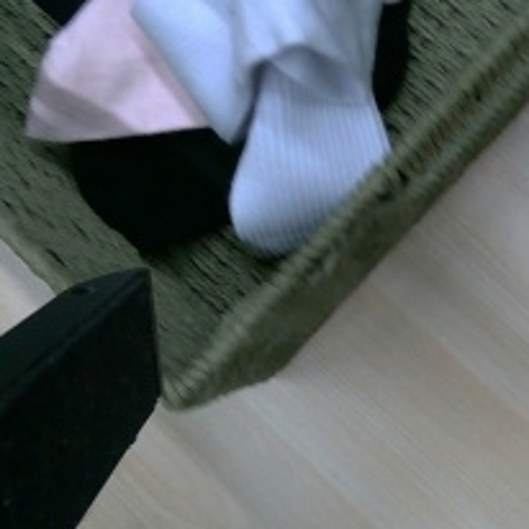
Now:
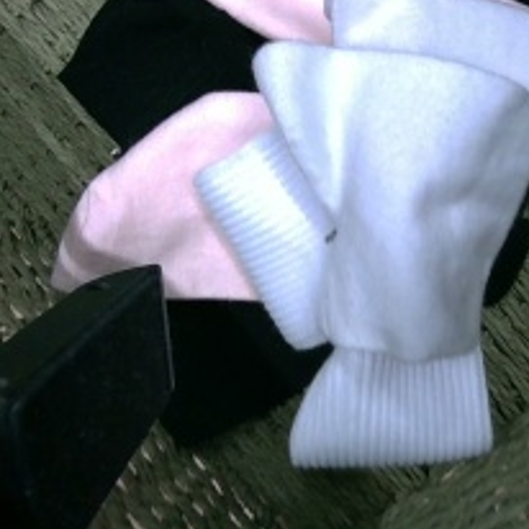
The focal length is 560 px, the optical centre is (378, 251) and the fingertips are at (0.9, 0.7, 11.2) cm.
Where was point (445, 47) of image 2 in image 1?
out of view
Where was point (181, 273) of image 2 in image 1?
[132, 113]
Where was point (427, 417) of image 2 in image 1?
[337, 156]
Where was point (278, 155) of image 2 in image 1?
out of view
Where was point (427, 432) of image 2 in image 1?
[338, 169]
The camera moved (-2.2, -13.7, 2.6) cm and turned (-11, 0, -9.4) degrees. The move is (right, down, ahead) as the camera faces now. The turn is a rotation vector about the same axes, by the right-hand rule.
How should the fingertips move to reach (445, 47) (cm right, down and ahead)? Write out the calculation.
In image 1: out of view, so can't triangulate
Depth by eye ≈ 16.7 cm
Right of the camera = (x - centre x) * depth / focal length = (445 - 378) * 16.7 / 560 = 2.0 cm
Down from the camera = (y - centre y) * depth / focal length = (47 - 251) * 16.7 / 560 = -6.1 cm
Offset = (right, down, depth) - fingertips = (2.0, -6.1, 16.7) - (0.9, 0.7, 11.2) = (1.1, -6.8, 5.5) cm
If I closed now, would that point be between the fingertips? no
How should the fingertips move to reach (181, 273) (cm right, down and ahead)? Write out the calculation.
In image 1: (132, 113)
Lens distortion: small
With the camera's turn undone = (132, 113) rotated by (11, 0, 9.4) degrees = (150, -51)
Shift in y = -51 - 273 = -324 px
Pixels from centre = -51 - 251 = -302 px
Depth = (focal length * move down - pixels from centre * move ahead) / shift = (560 * (-13.7) - (-302) * 2.6) / (-324) = (-7672 - (-785.2)) / (-324) = -6886.8 / (-324) = 21.3 cm
Right of the camera = (x - centre x) * depth / focal length = (181 - 378) * 21.3 / 560 = -7.5 cm
Down from the camera = (y - centre y) * depth / focal length = (273 - 251) * 21.3 / 560 = 0.8 cm
Offset = (right, down, depth) - fingertips = (-7.5, 0.8, 21.3) - (0.9, 0.7, 11.2) = (-8.4, 0.1, 10.1) cm
If I closed now, would that point be between the fingertips? no
